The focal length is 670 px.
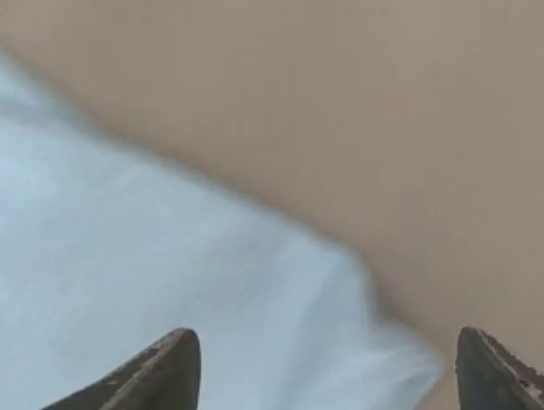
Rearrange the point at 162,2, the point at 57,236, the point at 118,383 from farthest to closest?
the point at 162,2 > the point at 57,236 > the point at 118,383

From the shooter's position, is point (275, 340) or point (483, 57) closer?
point (275, 340)

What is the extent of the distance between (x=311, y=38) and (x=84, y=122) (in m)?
0.12

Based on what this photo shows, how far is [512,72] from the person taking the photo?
0.35 metres

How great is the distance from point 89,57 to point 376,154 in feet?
0.47

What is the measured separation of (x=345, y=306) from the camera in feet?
1.03

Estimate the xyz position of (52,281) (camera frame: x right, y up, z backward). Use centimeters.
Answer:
(-9.5, -3.4, -30.1)

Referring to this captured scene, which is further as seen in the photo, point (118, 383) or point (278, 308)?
point (278, 308)

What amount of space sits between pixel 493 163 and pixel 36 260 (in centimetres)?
22.6

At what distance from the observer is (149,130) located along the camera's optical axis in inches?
12.70

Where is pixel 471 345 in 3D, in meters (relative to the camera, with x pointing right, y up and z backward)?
(0.042, -0.029, -0.135)

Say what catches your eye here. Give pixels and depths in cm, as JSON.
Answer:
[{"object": "shirt", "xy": [5, 281], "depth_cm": 29.9}]

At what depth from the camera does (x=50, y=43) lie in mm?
325

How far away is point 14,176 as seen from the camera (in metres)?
0.30

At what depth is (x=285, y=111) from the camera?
332 millimetres

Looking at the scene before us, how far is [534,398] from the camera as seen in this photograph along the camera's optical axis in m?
0.10

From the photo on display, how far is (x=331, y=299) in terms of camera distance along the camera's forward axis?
314 mm

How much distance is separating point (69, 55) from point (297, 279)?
148 millimetres
